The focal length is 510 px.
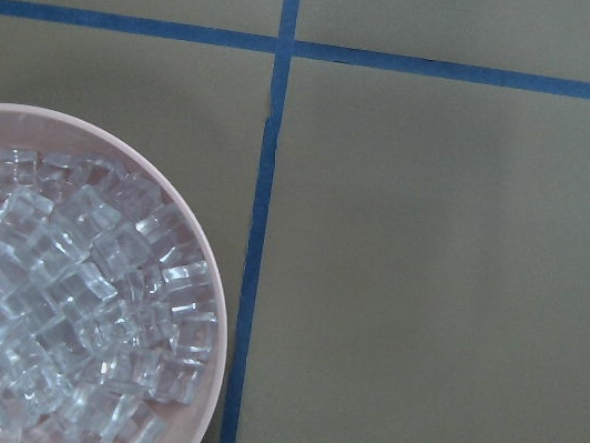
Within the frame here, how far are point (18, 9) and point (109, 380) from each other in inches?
9.14

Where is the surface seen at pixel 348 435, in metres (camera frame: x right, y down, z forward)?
(0.034, 0.134, 0.322)

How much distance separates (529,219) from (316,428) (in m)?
0.187

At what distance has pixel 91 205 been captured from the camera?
0.267 meters

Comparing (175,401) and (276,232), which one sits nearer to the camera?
(175,401)

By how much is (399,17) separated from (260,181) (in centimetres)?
13.4

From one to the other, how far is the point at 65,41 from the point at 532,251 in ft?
1.045

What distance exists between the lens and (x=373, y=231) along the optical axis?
319 mm

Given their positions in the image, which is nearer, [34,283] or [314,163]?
[34,283]

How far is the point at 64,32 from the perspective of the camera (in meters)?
0.322

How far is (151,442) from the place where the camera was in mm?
271

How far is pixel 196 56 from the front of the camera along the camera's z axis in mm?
320

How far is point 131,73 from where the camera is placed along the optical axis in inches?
12.64

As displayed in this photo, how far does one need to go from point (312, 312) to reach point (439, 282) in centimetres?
8.2

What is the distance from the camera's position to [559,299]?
0.316 meters

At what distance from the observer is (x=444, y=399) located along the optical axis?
1.049ft

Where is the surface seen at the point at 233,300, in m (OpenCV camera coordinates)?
(-0.038, 0.049, 0.322)

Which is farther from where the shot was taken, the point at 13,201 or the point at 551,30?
the point at 551,30

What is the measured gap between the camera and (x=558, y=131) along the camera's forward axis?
0.314 metres

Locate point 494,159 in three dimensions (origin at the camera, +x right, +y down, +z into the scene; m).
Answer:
(0.124, -0.039, 0.316)
